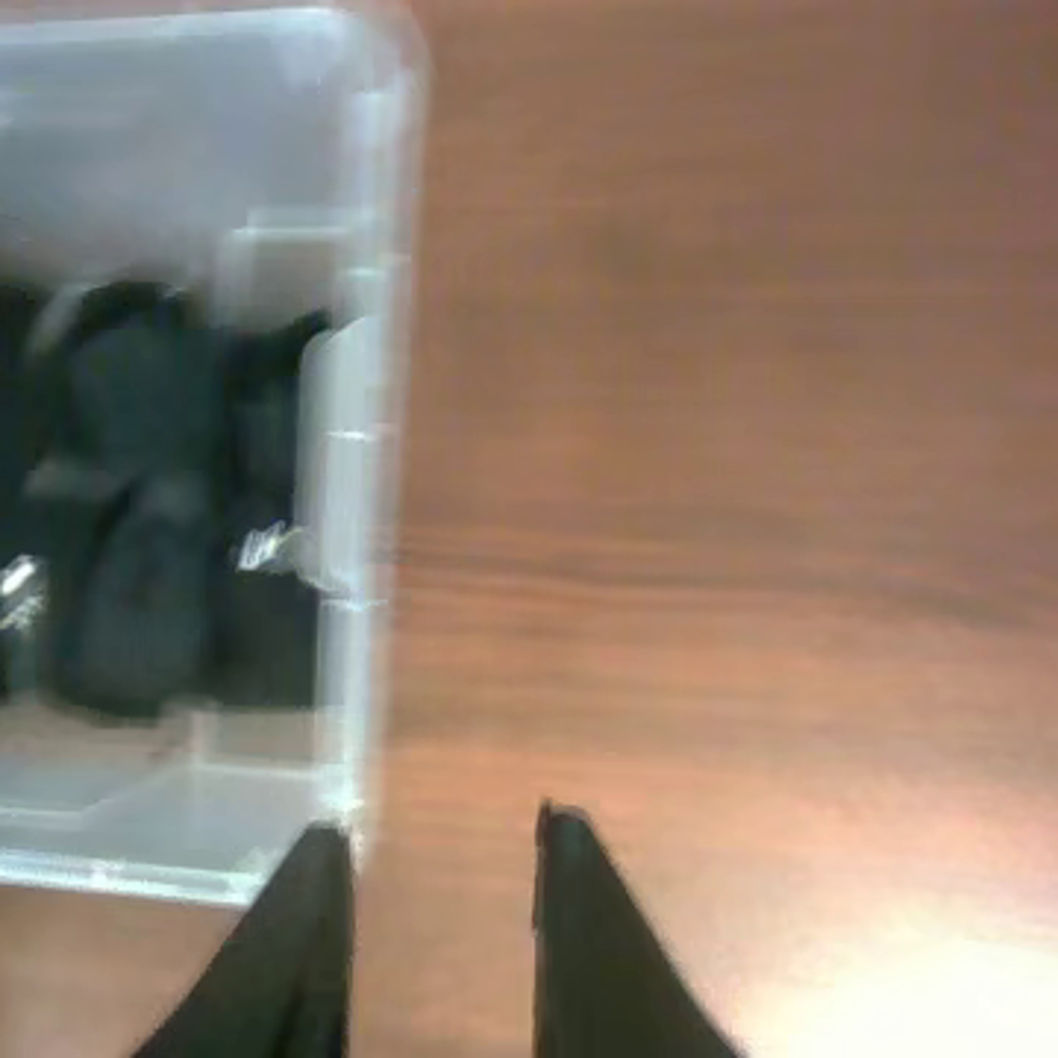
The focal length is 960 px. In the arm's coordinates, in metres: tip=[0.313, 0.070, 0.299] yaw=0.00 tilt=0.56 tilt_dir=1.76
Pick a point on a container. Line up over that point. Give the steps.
Container: at (54, 148)
Where the gripper would land: (493, 698)
Offset right in the image: about -0.171 m
Offset up in the image: about 0.217 m
Image right, in the arm's axes = (cos(yaw), sin(yaw)) = (cos(0.00), sin(0.00)) = (1.000, 0.000)
Image up, in the arm's axes = (-sin(yaw), cos(yaw)) = (0.000, 1.000)
Move = offset right * image right + offset up * image up = -0.171 * (1.000, 0.000) + 0.217 * (0.000, 1.000) = (-0.171, 0.217) m
New position = tip + move = (0.313, 0.070) + (-0.171, 0.217) = (0.142, 0.287) m
Length of the move = sqrt((-0.171)^2 + 0.217^2) = 0.276 m
Already lined up (within 0.02 m)? 0.276 >= 0.02, so no
